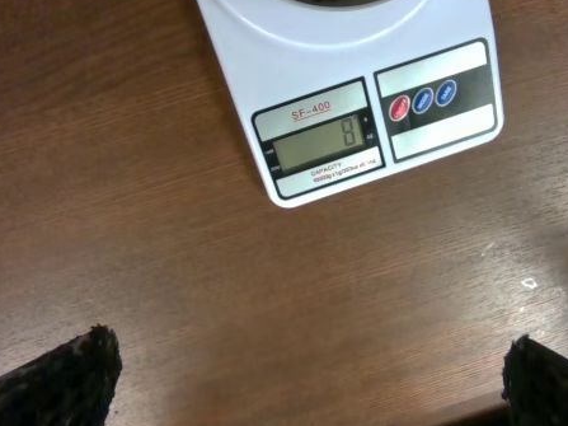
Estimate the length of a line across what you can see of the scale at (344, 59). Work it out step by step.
Real span ≈ 15.2 cm
Edges: (233, 98), (489, 11)
Span in pixels = √((489 − 233)² + (98 − 11)²) = 270 px
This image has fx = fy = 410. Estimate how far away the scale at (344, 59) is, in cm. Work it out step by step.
Distance from the camera = focal length × real span ÷ span in pixels = 410 × 15.2 ÷ 270 = 23.1 cm
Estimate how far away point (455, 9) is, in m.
0.23
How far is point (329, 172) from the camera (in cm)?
25.1
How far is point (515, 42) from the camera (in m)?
0.26
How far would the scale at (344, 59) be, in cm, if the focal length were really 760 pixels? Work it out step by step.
Distance from the camera = focal length × real span ÷ span in pixels = 760 × 15.2 ÷ 270 = 42.8 cm
